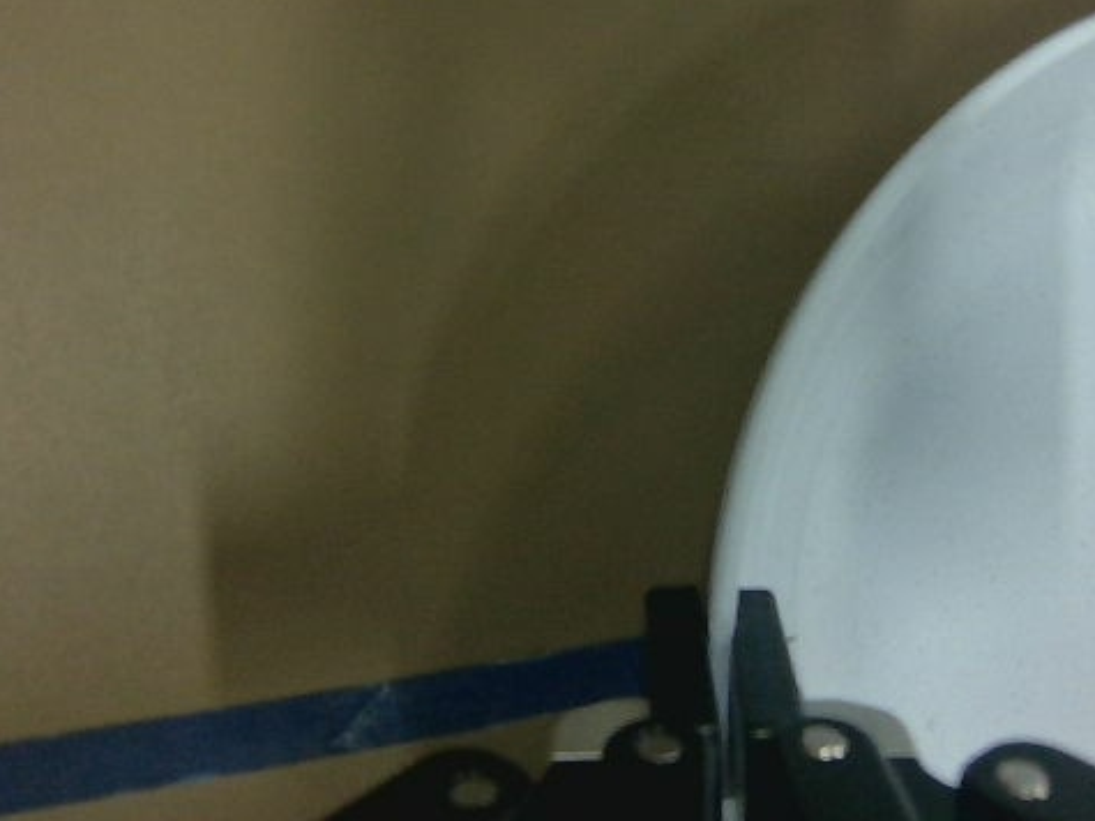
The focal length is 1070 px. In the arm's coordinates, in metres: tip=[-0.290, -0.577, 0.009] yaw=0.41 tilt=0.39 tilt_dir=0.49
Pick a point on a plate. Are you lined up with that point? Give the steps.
Plate: pixel (1043, 487)
Where the gripper would land: (671, 621)
Gap right in the image ≈ 0.075 m
Gap up in the image ≈ 0.013 m
Image right, in the arm's axes = (cos(yaw), sin(yaw)) = (cos(0.41), sin(0.41)) = (0.917, 0.399)
Image up, in the arm's axes = (-sin(yaw), cos(yaw)) = (-0.399, 0.917)
Move = gap right × image right + gap up × image up = 0.075 × (0.917, 0.399) + 0.013 × (-0.399, 0.917) = (0.064, 0.042) m
Target = tip + move = (-0.290, -0.577) + (0.064, 0.042) = (-0.226, -0.535) m
Length of the move = √(0.064² + 0.042²) = 0.077 m
Lined up (within 0.02 m)? 0.077 ≥ 0.02, so no
